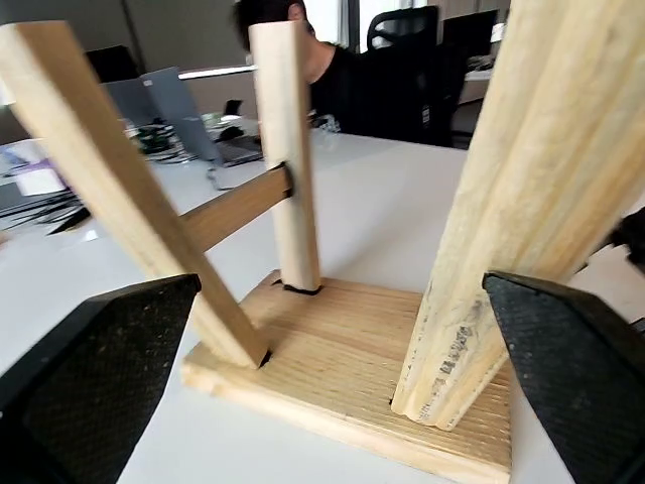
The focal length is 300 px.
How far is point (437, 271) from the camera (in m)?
0.11
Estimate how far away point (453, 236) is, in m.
0.10
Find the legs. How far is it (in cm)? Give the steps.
Pixel: (283, 150)
Edges: (277, 22), (293, 288)
Size in pixels = √((293 − 277)² + (288 − 22)²) = 266 px
Actual size ≈ 19.5 cm
Distance = focal length × actual size / size in pixels = 300 × 19.5 / 266 = 22.0 cm
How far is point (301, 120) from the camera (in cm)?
20.0
